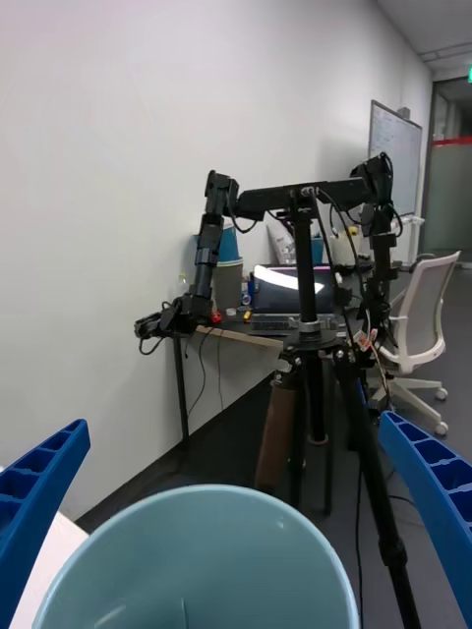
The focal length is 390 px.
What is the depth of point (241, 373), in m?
2.357
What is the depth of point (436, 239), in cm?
606.6
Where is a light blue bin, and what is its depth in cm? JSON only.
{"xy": [197, 560], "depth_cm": 26.9}
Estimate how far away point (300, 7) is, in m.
2.356
